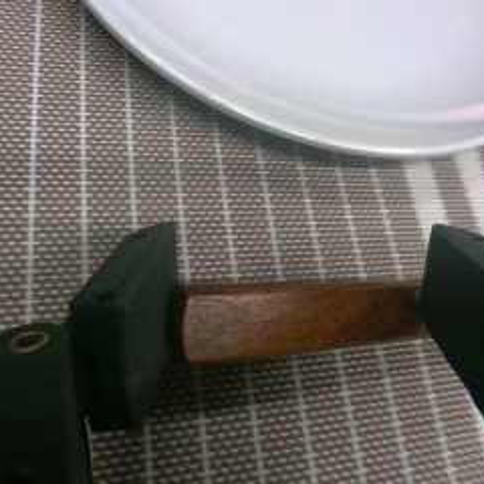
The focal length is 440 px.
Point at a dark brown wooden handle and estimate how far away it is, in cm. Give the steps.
Location: (249, 321)
Edge pixels: (301, 282), (302, 351)
Apparent size = sqrt((302 - 301)^2 + (351 - 282)^2) = 69 px
Actual size ≈ 1.6 cm
Distance = focal length * actual size / apparent size = 440 * 1.6 / 69 = 10.2 cm
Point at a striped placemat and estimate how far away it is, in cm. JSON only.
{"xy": [41, 150], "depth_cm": 12.0}
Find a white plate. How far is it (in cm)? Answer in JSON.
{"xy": [376, 77], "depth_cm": 15.7}
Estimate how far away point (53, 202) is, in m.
0.12
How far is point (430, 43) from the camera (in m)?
0.17
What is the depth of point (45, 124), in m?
0.12
